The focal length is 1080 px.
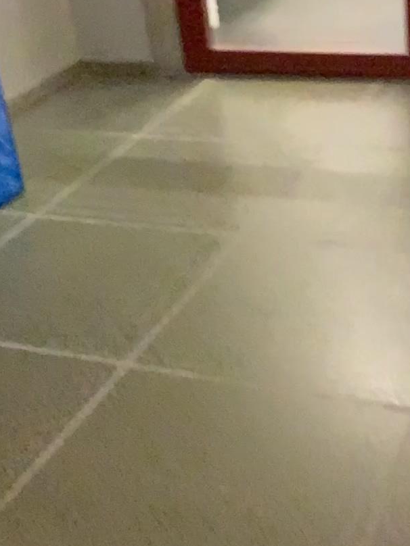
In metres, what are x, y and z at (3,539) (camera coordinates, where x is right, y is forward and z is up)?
(-0.38, 2.10, -0.50)

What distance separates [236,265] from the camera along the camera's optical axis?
9.71 feet

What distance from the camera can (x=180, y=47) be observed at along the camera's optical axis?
435cm

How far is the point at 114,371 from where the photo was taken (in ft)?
8.37

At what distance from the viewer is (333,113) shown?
399 cm

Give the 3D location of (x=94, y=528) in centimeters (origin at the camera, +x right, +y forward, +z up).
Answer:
(-21, 210, -48)

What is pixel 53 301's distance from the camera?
9.53 feet

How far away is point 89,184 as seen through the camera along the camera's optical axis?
3.60m

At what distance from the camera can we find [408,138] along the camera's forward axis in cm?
367

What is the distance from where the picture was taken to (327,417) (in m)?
2.30

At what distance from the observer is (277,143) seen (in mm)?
3761

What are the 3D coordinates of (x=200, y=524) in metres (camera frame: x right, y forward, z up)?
(-0.01, 2.07, -0.47)
